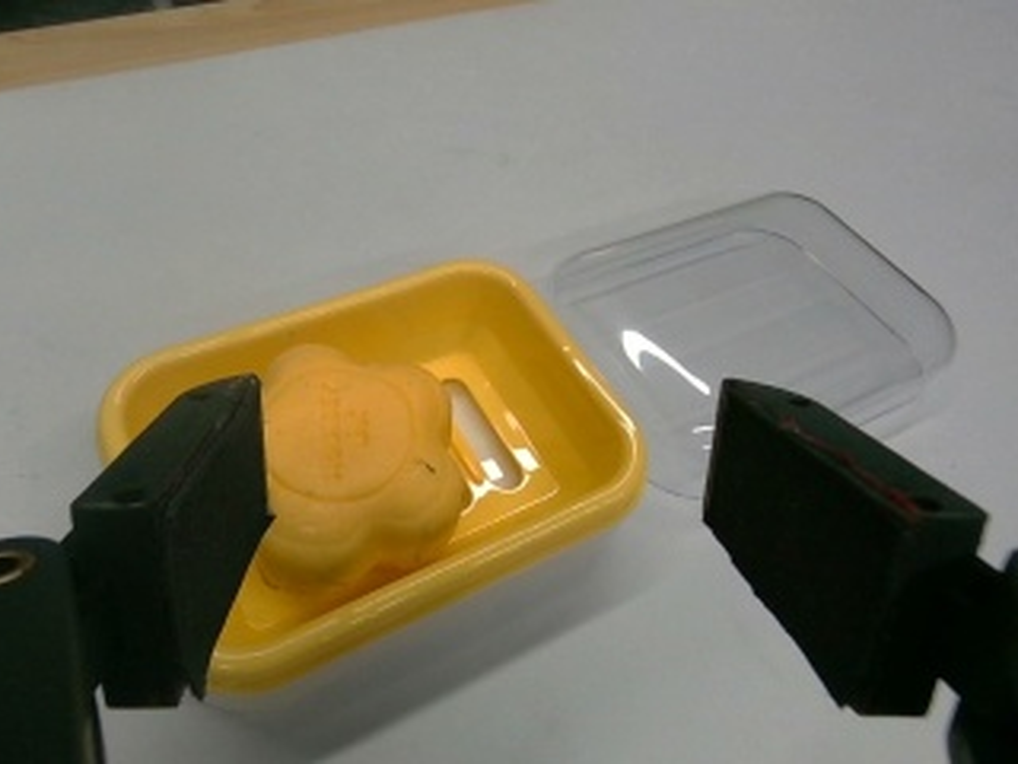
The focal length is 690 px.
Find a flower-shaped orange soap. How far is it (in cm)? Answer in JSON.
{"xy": [367, 475], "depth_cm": 15.7}
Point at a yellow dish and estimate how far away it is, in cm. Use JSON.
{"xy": [548, 440], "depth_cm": 20.5}
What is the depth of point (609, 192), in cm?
29.7
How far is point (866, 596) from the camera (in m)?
0.068
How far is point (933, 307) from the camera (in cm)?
27.2
